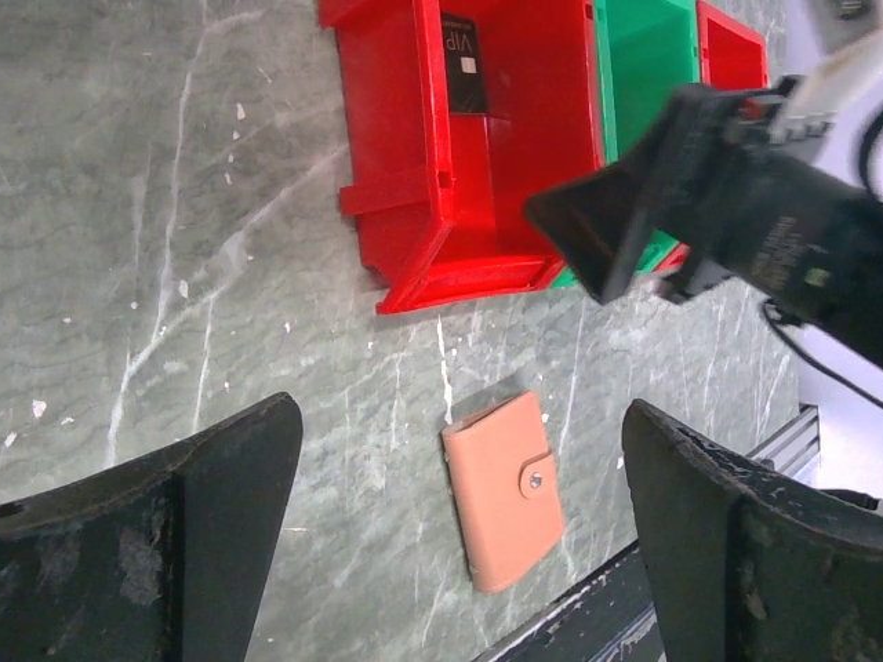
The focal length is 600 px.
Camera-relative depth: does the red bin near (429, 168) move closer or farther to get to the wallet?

farther

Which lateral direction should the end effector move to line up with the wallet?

right

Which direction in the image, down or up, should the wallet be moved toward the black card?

up

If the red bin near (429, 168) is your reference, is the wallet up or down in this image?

down

